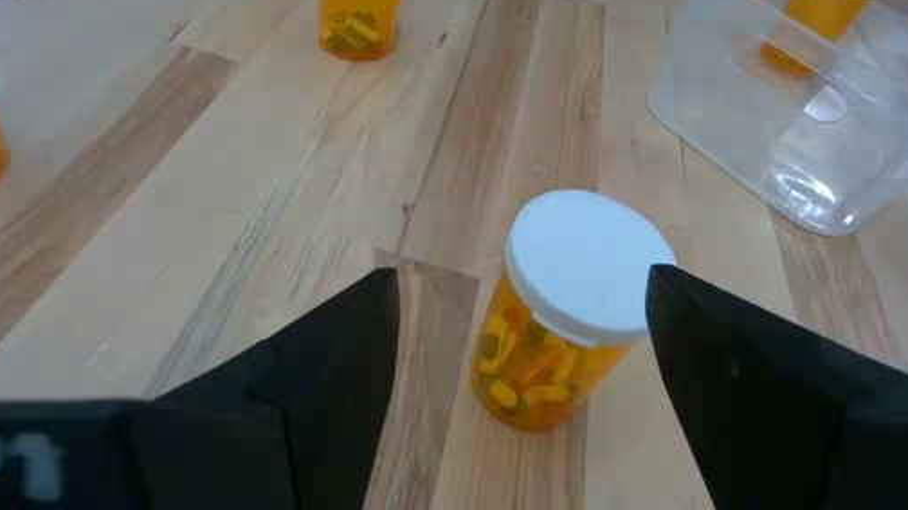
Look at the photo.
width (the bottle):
4.0cm
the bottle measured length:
7.9cm
